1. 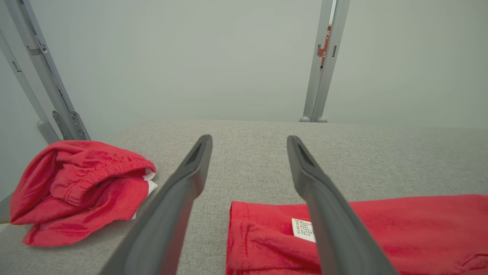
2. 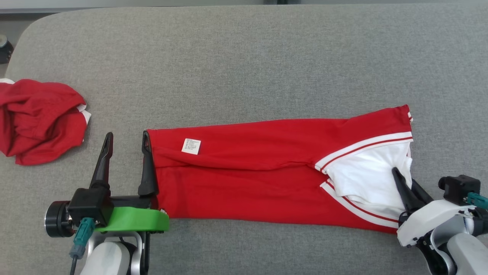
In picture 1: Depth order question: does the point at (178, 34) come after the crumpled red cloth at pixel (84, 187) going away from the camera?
Yes
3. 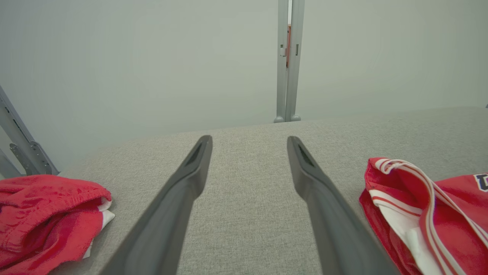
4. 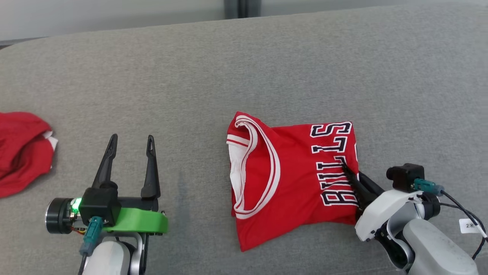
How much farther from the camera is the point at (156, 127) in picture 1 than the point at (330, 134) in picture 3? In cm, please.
5.5 cm
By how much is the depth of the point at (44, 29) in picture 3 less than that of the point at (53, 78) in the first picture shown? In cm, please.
17.2 cm
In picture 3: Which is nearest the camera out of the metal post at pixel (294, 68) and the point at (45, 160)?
The metal post at pixel (294, 68)
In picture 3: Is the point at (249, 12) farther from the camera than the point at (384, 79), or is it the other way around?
The point at (384, 79)
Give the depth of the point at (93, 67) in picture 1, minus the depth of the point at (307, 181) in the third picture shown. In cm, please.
60.0 cm
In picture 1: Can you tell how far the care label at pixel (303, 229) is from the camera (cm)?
18.8 cm
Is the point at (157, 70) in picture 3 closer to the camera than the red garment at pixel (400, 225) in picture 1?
No
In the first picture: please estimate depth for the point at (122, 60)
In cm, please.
66.3 cm
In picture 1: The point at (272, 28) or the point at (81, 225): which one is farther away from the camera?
The point at (272, 28)
